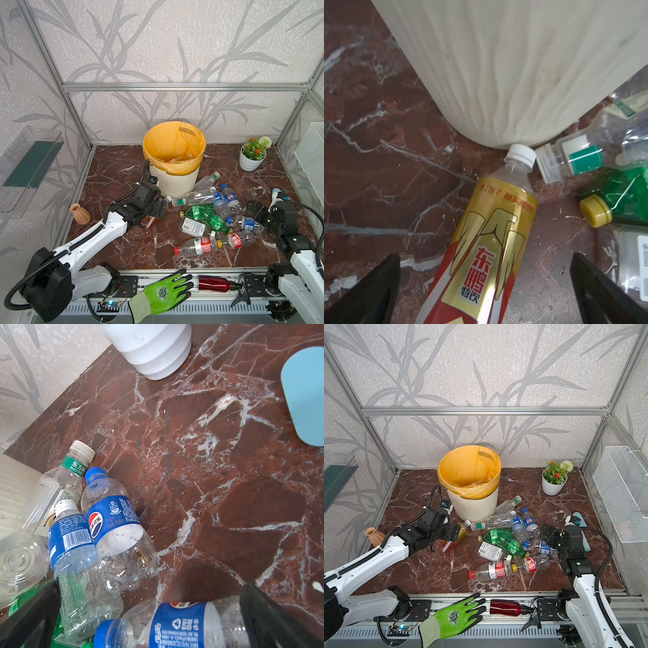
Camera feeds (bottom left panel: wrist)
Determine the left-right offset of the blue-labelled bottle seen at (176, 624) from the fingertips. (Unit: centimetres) 2.2 to the right
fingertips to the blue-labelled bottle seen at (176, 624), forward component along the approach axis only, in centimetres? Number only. 1.4
